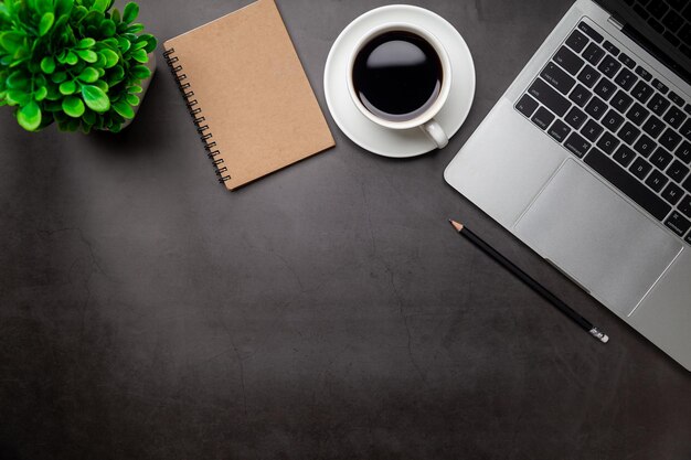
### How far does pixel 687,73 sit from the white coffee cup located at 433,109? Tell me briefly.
Roughly 230 millimetres in a straight line.

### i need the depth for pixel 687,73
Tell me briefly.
Approximately 730 millimetres.

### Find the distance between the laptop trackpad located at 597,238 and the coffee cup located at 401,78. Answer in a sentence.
My estimate is 230 millimetres.

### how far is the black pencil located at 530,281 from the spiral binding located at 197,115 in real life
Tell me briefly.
Approximately 347 millimetres.

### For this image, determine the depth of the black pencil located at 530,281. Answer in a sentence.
The depth is 762 millimetres.

